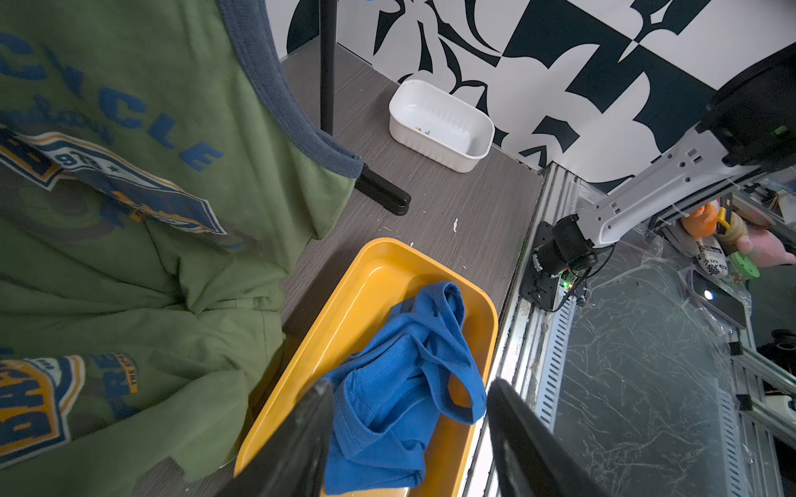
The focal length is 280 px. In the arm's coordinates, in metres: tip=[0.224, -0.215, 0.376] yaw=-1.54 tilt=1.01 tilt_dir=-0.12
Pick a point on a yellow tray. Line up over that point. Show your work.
Yellow tray: pixel (388, 273)
Spot straight below the gripper: (352, 405)
Offset right in the image ≈ 0.049 m
Offset up in the image ≈ 0.196 m
Image right, in the arm's axes = (cos(yaw), sin(yaw)) = (cos(-1.54), sin(-1.54)) = (0.031, -1.000)
Image up, in the arm's axes = (-sin(yaw), cos(yaw)) = (1.000, 0.031)
Move = offset right · image right + offset up · image up = 0.049 · (0.031, -1.000) + 0.196 · (1.000, 0.031) = (0.198, -0.043) m
Target = tip + move = (0.224, -0.215) + (0.198, -0.043) = (0.422, -0.258) m
Length of the move = √(0.198² + (-0.043)²) = 0.203 m
Lined up before moving (within 0.02 m)? 0.203 ≥ 0.02, so no
